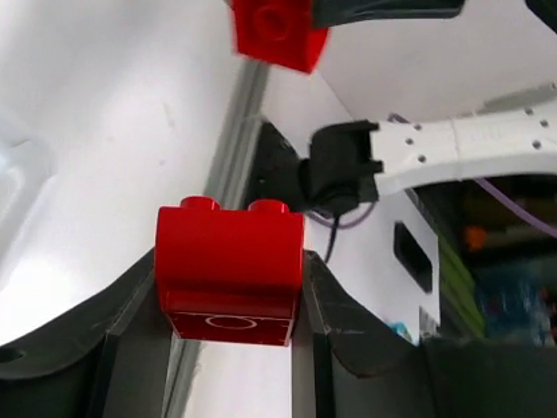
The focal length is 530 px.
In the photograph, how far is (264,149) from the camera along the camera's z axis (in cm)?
62.9

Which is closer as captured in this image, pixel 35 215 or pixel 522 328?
pixel 35 215

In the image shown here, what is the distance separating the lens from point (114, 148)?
0.45 m

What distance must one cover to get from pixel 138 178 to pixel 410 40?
473mm

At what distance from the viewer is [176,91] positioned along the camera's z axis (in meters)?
0.54

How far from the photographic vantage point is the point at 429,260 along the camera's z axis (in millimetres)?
1041

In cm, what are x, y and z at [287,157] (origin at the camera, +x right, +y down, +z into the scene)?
(1.0, -6.5, 66.7)

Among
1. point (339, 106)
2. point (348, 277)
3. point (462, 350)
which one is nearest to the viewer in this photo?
point (462, 350)

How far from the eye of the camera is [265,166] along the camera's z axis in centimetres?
62.1

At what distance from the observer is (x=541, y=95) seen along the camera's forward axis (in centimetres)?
79.7

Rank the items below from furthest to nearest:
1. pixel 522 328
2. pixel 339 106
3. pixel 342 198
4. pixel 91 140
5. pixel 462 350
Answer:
pixel 522 328, pixel 339 106, pixel 342 198, pixel 91 140, pixel 462 350

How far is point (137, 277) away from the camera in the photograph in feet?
0.38

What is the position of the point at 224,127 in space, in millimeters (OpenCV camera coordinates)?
(-63, -93, 601)

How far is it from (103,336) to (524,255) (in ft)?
15.18

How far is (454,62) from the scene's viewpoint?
2.537 feet

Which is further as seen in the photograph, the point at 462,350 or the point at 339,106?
the point at 339,106

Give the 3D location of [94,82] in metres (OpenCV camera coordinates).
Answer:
(-0.162, -0.112, 0.452)

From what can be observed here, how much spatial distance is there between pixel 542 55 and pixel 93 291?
671mm

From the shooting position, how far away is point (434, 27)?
28.76 inches

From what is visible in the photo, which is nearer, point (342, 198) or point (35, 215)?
point (35, 215)

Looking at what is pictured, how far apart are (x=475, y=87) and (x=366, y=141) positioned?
1.176 feet

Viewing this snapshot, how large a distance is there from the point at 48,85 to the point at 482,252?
4414 mm

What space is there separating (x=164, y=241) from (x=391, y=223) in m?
0.85
